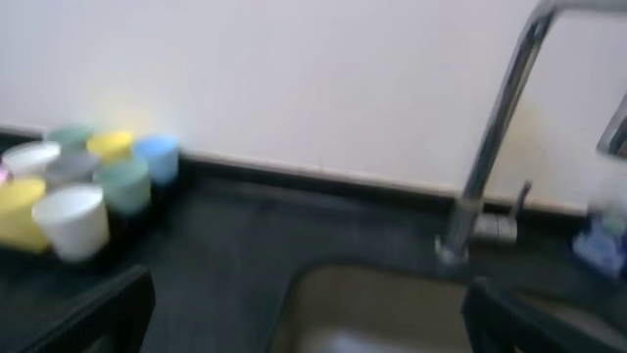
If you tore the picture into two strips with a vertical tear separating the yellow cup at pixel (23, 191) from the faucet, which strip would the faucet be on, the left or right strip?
Right
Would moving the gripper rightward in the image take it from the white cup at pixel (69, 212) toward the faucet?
Yes
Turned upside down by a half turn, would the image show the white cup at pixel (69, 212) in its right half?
Yes
